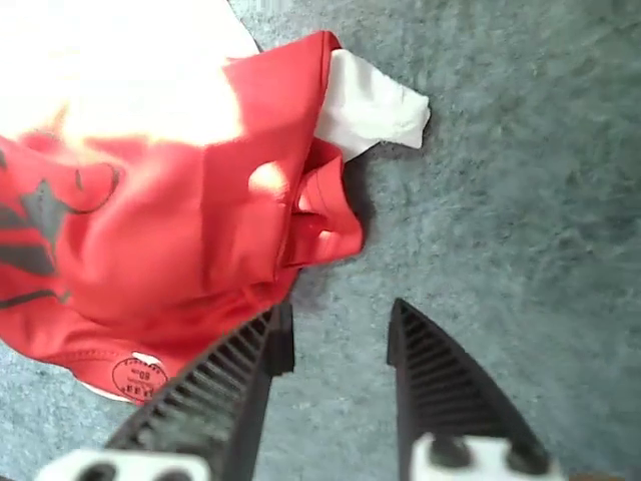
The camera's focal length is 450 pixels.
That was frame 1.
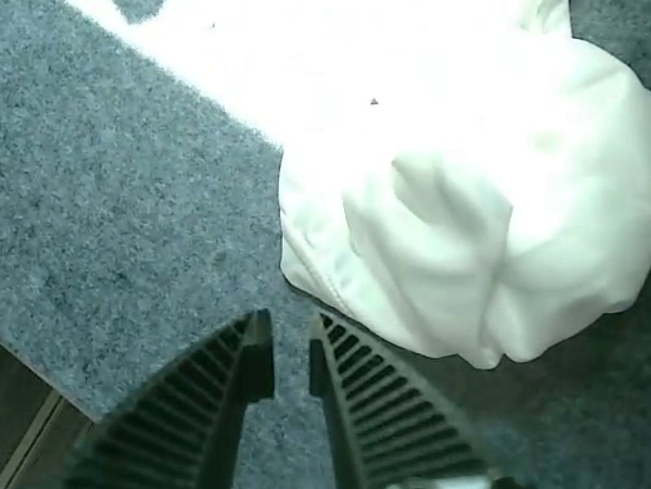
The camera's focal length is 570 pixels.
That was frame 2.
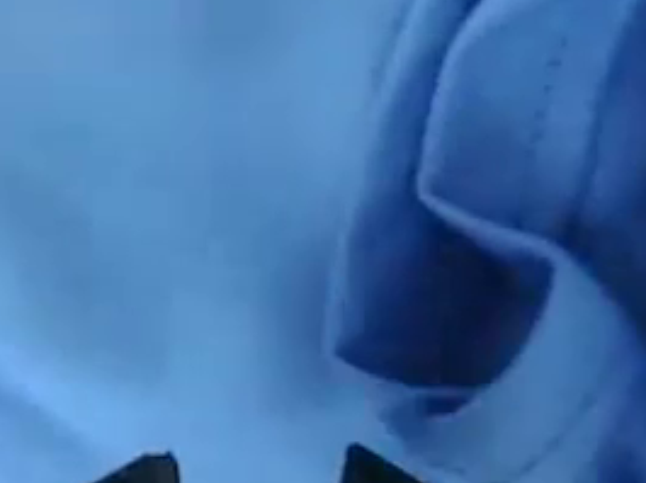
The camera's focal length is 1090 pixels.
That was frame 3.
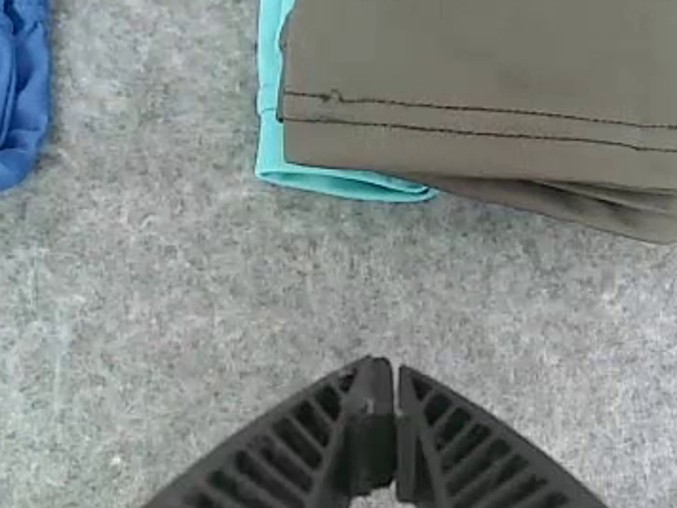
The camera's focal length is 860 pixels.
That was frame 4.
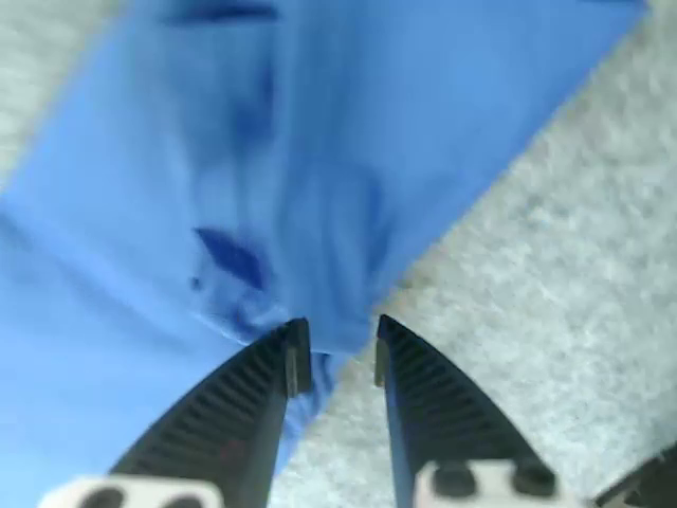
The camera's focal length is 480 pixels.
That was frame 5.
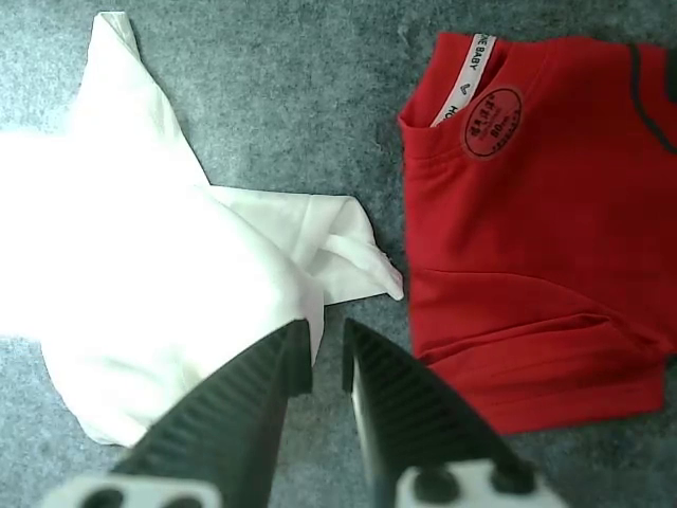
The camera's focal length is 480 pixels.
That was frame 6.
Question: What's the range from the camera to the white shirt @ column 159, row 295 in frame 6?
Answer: 22.1 cm

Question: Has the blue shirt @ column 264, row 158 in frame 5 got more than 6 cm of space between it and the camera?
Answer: Yes

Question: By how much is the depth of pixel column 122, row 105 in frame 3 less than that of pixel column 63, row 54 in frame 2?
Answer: 19.8 cm

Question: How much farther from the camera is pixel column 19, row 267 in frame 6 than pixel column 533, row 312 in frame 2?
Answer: 5.9 cm

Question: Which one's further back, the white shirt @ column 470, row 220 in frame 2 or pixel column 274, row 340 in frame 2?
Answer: Pixel column 274, row 340 in frame 2

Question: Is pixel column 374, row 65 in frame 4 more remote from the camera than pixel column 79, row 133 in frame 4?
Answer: No

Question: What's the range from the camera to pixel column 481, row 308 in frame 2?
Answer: 22.2 cm

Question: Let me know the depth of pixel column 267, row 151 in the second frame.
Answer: 29.5 cm

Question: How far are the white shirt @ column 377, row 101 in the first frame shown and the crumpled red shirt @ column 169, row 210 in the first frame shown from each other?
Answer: 9.8 cm

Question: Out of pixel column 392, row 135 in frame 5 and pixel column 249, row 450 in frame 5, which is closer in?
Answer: Pixel column 249, row 450 in frame 5

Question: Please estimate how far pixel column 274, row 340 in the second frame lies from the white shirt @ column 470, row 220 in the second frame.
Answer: 13.0 cm

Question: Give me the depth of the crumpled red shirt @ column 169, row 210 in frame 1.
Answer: 17.6 cm

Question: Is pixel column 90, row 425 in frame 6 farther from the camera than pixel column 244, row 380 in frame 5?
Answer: Yes

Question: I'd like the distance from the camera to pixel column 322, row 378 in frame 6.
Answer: 27.1 cm

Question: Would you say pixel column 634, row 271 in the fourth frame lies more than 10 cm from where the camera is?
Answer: Yes

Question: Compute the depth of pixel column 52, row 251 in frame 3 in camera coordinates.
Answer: 12.5 cm

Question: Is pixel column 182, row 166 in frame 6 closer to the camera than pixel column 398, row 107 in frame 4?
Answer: No

